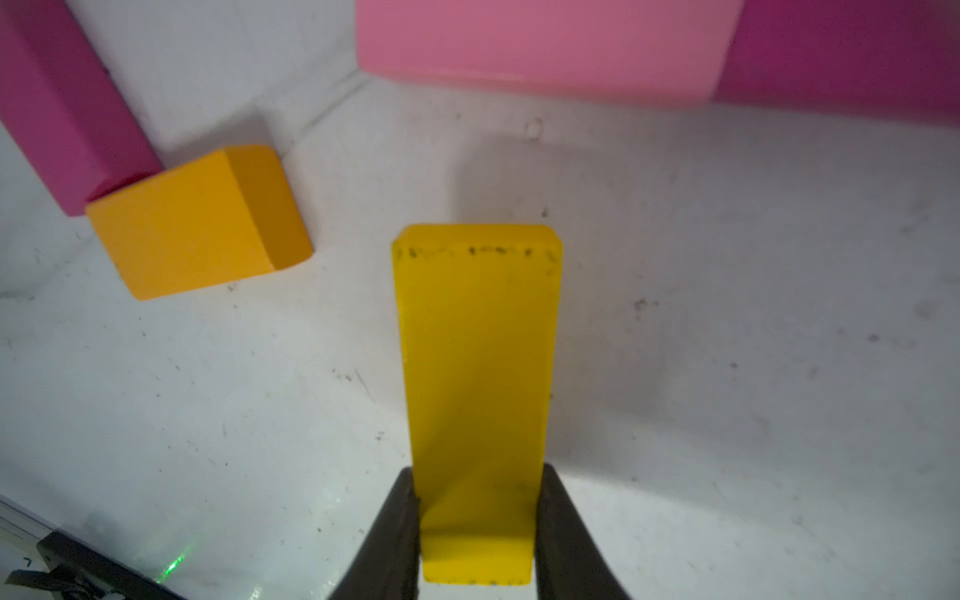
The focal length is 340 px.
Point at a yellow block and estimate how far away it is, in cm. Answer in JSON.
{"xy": [474, 364], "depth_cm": 6.6}
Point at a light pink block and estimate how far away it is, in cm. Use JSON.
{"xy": [540, 46], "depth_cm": 5.3}
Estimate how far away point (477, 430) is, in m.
0.072
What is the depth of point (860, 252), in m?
0.063
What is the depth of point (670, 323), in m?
0.077
